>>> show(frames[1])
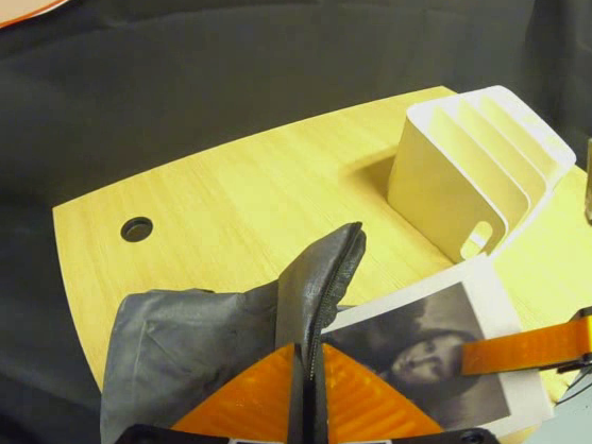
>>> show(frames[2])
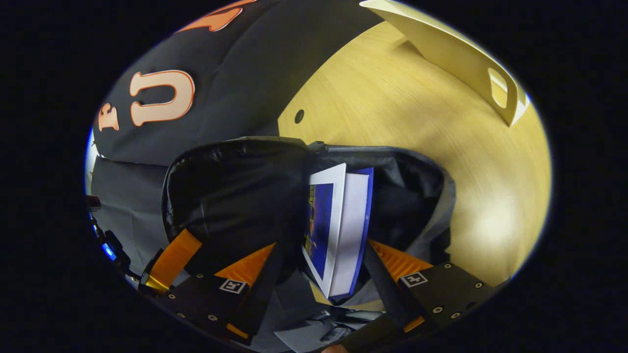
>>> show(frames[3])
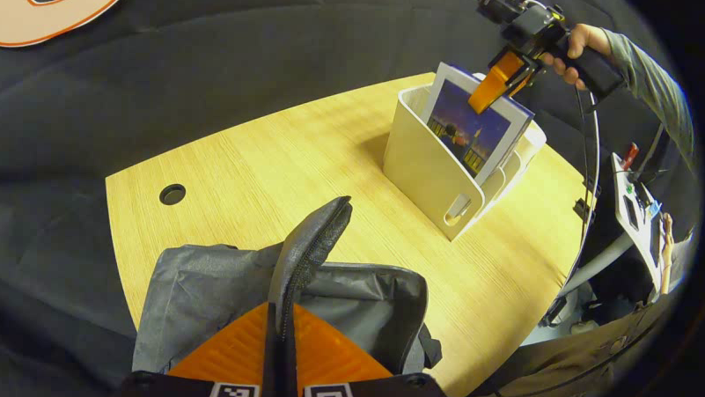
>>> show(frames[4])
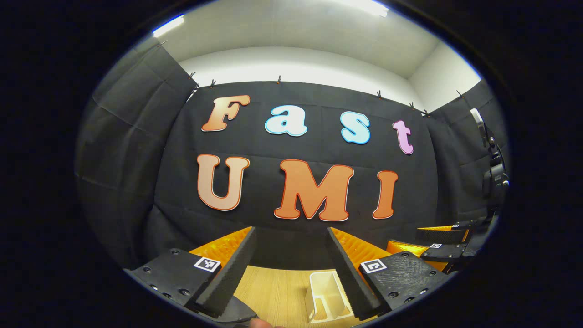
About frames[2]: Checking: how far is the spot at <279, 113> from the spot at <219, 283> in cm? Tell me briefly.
That's roughly 69.1cm.
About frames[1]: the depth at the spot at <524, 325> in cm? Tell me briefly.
I'd estimate 43.8cm.
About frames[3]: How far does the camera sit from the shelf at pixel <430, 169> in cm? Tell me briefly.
It's about 49.1cm away.
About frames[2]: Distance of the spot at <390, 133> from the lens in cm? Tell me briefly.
It's about 24.8cm away.
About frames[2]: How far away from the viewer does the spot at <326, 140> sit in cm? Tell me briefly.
About 39.2cm.
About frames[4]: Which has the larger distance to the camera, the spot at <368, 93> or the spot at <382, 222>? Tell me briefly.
The spot at <368, 93> is farther.
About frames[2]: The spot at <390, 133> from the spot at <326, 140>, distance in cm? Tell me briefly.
My estimate is 18.0cm.
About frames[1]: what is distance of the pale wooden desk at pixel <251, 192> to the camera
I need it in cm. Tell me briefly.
61.1cm or so.
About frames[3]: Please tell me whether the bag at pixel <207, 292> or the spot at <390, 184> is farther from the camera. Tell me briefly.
My answer is the spot at <390, 184>.
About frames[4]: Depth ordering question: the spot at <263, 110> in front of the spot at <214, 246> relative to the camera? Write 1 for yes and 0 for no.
0
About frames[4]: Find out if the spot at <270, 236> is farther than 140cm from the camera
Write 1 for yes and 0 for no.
0
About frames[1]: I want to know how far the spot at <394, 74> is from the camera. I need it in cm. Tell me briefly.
It's about 81.5cm away.
